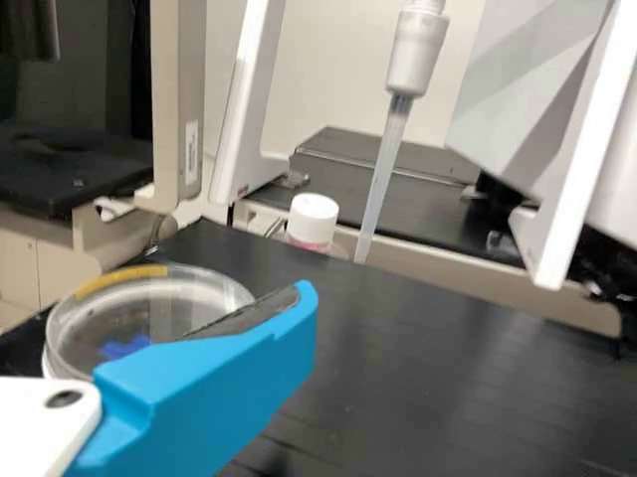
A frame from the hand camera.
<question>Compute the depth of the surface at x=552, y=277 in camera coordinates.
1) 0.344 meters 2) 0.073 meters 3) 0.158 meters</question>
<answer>1)</answer>
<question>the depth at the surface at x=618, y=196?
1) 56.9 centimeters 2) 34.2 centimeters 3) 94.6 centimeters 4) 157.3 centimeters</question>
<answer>2)</answer>
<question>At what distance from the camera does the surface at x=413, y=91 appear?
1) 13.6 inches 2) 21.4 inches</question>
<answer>1)</answer>
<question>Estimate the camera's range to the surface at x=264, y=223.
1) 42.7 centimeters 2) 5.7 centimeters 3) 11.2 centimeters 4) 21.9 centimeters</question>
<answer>1)</answer>
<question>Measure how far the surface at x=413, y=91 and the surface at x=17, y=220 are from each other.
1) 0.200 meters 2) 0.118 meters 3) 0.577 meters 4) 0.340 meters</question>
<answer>4)</answer>
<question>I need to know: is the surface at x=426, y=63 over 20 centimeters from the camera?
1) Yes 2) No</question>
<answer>1)</answer>
